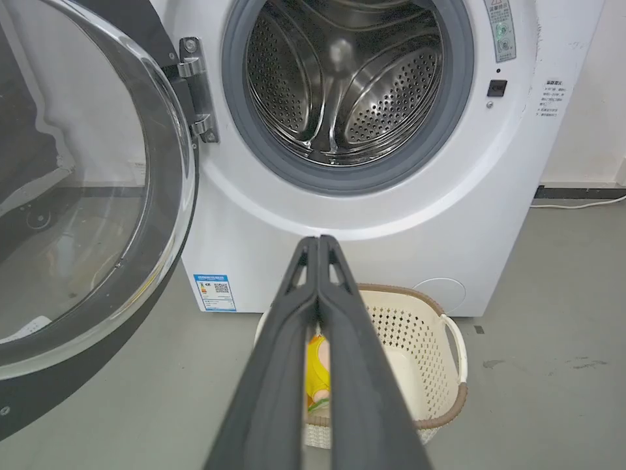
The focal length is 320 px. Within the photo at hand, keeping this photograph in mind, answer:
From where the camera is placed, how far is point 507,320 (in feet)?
2.242

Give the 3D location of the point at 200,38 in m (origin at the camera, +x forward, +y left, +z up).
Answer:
(0.407, 0.148, 0.257)

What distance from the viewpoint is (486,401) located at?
0.551 m

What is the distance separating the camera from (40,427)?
1.821 feet

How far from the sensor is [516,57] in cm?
38.4

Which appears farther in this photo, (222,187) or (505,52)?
(222,187)

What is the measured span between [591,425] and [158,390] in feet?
2.514

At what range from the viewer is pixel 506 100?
41.6 centimetres

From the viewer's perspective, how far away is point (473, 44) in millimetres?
385

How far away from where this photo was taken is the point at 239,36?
0.403m

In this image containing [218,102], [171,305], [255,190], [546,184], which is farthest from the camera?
[546,184]

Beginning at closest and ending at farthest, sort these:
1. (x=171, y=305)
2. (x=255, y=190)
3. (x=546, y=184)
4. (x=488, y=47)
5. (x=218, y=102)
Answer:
1. (x=488, y=47)
2. (x=218, y=102)
3. (x=255, y=190)
4. (x=171, y=305)
5. (x=546, y=184)

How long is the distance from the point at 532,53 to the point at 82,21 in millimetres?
479

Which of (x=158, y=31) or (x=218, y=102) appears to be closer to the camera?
(x=158, y=31)

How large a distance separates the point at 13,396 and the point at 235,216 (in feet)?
1.124

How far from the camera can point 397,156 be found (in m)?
0.488

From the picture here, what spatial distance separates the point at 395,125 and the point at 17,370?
1.611ft

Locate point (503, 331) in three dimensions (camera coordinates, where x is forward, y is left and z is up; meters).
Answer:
(0.660, -0.405, -0.208)

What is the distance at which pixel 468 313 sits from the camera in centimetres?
65.5

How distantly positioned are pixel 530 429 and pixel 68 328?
665 mm

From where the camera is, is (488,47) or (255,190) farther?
(255,190)

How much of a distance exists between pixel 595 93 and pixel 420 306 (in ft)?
2.885

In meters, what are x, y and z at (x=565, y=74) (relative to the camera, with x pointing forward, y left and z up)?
(0.374, -0.319, 0.203)
